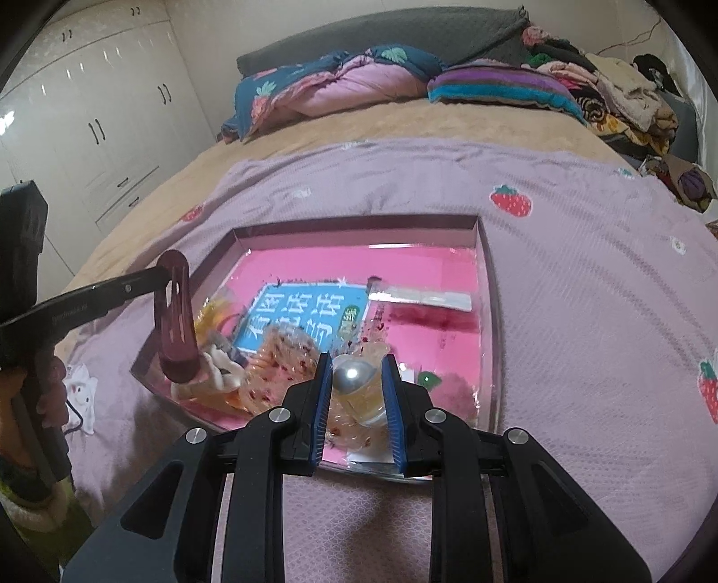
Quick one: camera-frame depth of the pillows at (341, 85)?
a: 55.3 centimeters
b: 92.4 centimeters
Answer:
b: 92.4 centimeters
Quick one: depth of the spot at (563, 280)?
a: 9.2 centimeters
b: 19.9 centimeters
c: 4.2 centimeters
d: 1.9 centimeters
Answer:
b: 19.9 centimeters
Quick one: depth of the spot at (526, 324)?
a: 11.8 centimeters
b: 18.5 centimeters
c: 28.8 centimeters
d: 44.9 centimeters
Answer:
b: 18.5 centimeters
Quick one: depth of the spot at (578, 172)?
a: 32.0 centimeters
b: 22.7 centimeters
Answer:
a: 32.0 centimeters
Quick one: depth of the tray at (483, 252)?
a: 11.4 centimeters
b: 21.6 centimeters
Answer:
b: 21.6 centimeters
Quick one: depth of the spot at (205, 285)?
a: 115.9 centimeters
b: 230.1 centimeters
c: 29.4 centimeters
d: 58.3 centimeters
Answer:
c: 29.4 centimeters
